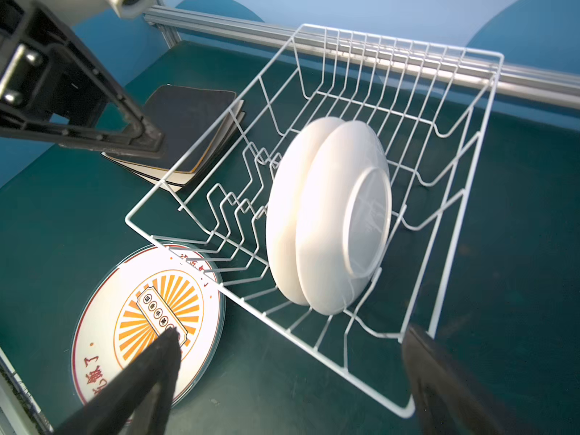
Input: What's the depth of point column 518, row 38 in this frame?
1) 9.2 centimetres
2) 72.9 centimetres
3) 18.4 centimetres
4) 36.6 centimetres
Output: 4) 36.6 centimetres
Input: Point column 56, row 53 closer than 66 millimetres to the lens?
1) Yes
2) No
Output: 2) No
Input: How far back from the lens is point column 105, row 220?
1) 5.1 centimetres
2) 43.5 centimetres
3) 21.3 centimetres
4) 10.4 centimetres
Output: 2) 43.5 centimetres
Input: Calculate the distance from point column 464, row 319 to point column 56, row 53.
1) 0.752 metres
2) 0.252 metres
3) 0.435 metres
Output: 3) 0.435 metres
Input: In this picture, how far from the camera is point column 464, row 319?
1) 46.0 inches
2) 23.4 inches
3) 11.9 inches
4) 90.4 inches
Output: 3) 11.9 inches
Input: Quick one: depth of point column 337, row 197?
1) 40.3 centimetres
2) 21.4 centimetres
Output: 2) 21.4 centimetres
